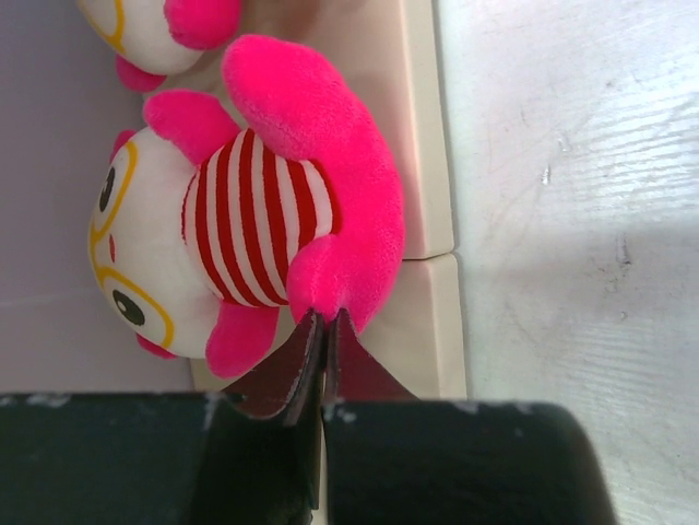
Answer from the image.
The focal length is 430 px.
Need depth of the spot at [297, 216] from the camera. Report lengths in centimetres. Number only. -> 15.6
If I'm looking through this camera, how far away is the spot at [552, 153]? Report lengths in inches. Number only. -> 6.8
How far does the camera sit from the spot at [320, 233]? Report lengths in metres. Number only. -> 0.153
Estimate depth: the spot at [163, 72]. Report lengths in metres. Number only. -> 0.233
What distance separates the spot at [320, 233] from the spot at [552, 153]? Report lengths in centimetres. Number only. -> 10.0
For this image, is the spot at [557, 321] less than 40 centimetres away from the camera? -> Yes
